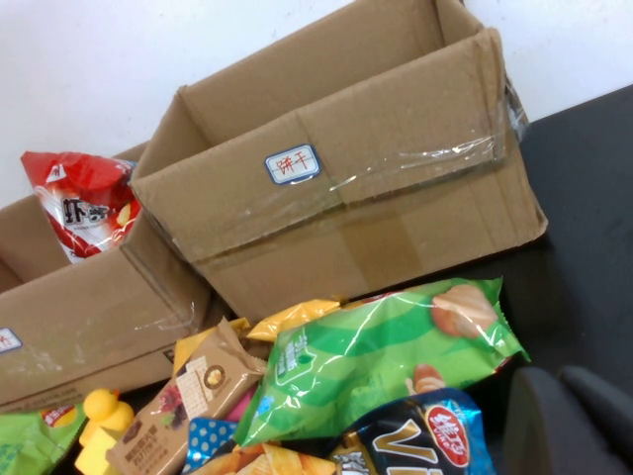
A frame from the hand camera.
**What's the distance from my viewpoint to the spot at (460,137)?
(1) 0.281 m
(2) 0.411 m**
(2)

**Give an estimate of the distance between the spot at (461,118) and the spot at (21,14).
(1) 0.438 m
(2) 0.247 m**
(1)

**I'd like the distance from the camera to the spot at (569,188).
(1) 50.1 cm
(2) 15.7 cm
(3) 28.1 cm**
(1)

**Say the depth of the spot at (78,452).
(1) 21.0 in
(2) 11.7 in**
(1)

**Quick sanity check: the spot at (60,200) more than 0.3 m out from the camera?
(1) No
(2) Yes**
(2)

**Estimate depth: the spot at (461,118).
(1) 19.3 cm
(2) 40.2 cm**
(2)

